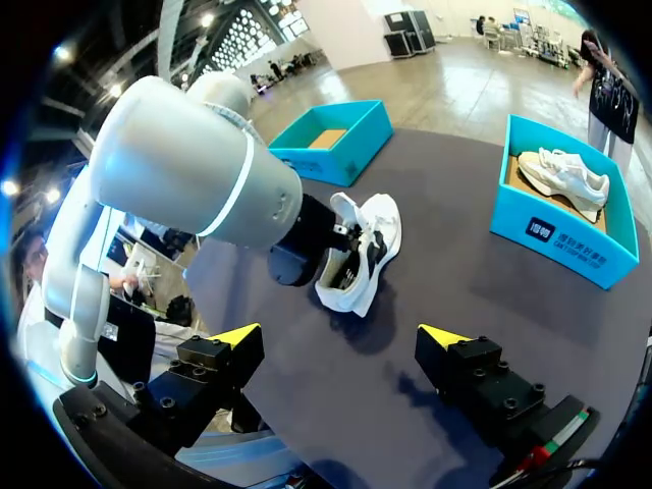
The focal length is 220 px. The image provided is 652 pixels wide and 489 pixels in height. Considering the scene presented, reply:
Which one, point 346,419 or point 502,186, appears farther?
point 346,419

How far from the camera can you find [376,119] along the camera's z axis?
1.919 ft

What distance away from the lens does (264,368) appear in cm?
44.6

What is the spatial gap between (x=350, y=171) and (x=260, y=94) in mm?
8206

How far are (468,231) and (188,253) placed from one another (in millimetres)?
3546

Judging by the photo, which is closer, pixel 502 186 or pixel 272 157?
pixel 272 157

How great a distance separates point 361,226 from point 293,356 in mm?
319

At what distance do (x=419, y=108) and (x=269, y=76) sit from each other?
22.017ft

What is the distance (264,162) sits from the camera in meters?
0.154

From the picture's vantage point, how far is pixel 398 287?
0.418 metres

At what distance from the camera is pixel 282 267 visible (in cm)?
27.5

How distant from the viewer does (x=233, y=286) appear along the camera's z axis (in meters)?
0.632

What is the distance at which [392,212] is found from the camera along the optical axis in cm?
44.9

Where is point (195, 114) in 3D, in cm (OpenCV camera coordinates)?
(-9.4, -8.8, 9.3)

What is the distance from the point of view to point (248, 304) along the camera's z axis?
567mm

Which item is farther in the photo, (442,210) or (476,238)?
(442,210)

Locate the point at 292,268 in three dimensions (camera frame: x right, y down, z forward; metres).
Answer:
(-0.061, 0.023, 0.268)
